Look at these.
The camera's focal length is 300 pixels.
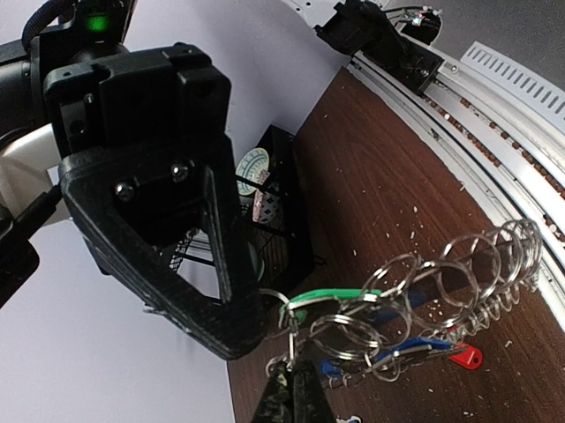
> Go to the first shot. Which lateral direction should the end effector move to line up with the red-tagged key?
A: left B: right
B
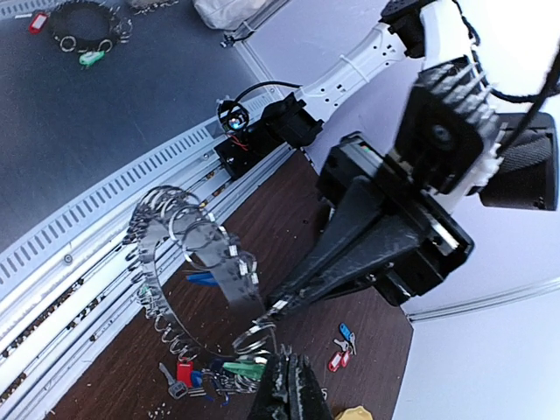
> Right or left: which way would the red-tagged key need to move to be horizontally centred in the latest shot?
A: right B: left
A
